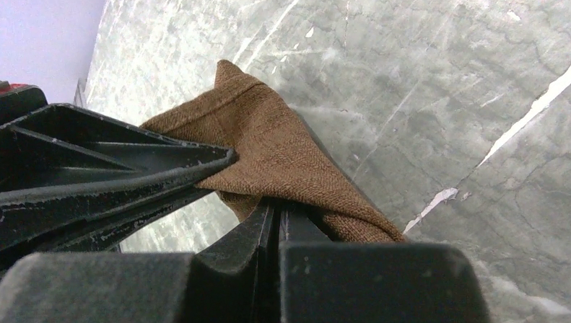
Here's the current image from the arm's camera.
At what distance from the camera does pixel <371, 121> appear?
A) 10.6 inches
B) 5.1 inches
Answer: B
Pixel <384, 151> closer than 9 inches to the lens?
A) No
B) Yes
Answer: B
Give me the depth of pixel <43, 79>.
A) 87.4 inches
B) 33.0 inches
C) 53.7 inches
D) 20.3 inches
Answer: D
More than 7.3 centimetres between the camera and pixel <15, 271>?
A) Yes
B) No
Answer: B
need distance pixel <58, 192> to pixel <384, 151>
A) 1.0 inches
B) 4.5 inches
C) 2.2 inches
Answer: B
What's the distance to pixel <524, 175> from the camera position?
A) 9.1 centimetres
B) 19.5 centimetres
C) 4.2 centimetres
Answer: A
